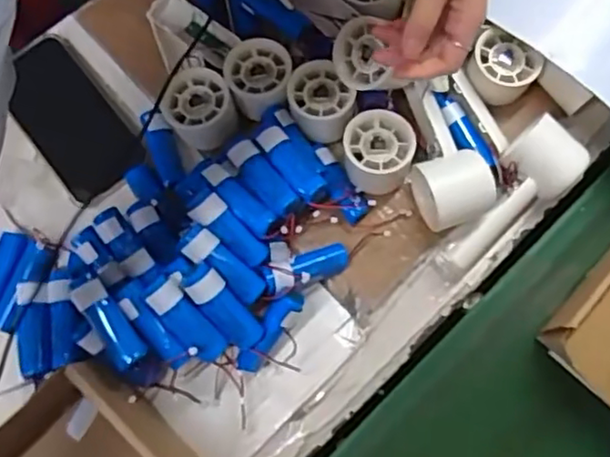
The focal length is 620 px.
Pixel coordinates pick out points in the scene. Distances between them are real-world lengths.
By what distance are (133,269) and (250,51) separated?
20.4 centimetres

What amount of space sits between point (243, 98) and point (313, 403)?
0.25 meters

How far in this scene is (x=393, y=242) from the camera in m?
0.53

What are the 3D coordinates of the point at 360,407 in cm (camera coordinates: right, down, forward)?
(4.5, 14.1, 51.5)

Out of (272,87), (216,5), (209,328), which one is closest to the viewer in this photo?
(209,328)

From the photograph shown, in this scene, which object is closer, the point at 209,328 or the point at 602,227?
the point at 209,328

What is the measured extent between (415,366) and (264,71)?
0.915ft

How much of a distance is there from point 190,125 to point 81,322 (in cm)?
17.3

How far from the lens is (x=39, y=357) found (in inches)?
19.55

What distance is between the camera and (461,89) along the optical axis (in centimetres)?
51.1

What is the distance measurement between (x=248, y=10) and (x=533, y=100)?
0.27 meters

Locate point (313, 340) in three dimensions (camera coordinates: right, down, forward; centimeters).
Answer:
(0.8, 8.9, 51.9)

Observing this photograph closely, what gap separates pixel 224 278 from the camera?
471mm

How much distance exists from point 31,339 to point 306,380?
0.702 ft

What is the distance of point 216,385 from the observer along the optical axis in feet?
1.68

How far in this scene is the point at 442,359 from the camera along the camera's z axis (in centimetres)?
53.0

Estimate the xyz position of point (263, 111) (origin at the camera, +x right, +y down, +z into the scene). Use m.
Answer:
(-0.035, -0.101, 0.525)

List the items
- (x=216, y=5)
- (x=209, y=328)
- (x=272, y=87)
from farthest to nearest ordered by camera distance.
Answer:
(x=216, y=5) → (x=272, y=87) → (x=209, y=328)

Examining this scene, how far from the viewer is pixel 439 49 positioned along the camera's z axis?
16.70 inches

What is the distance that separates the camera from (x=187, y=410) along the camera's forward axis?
20.40 inches

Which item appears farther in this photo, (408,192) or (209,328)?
(408,192)

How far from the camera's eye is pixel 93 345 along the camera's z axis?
0.49 meters
